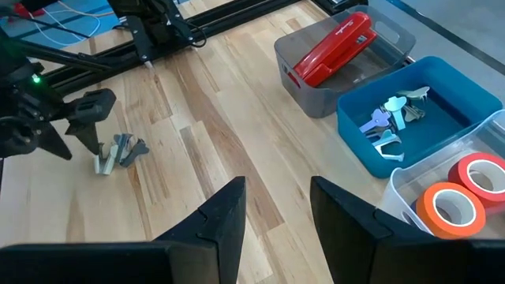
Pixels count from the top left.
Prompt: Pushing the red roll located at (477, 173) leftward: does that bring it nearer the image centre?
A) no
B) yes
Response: B

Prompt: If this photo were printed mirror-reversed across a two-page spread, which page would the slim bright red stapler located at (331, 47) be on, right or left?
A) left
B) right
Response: A

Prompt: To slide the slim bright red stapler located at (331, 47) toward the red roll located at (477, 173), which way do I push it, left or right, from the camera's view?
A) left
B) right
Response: B

